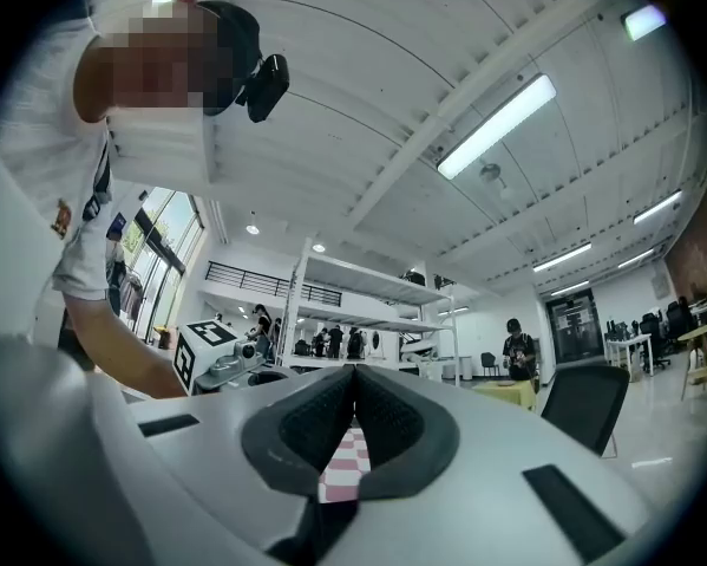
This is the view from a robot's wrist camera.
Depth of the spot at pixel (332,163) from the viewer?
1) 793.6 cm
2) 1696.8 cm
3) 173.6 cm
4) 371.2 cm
3
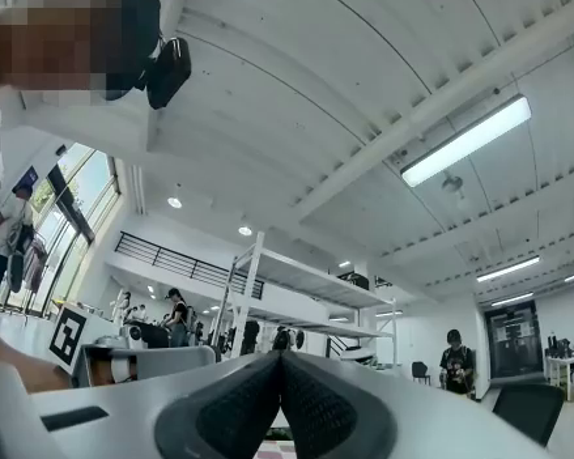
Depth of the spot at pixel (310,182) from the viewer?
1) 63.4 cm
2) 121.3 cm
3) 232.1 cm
3
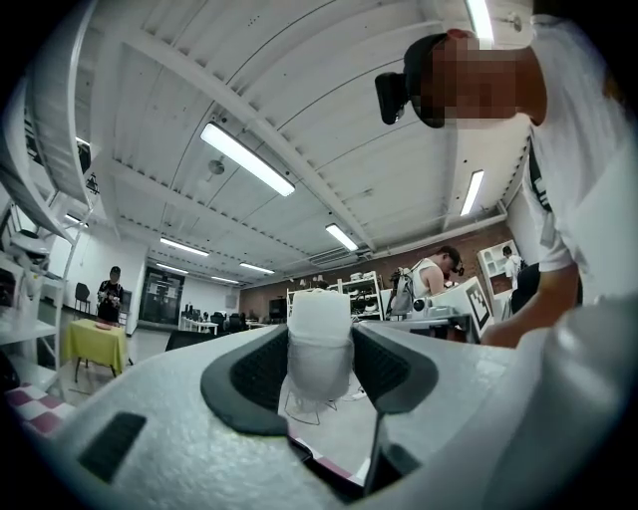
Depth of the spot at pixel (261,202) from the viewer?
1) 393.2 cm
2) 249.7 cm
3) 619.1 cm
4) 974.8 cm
2
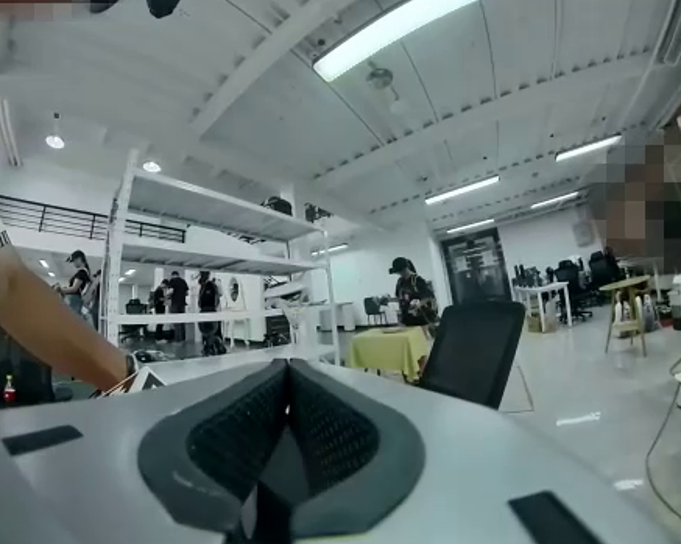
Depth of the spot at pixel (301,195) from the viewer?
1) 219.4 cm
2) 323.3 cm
2
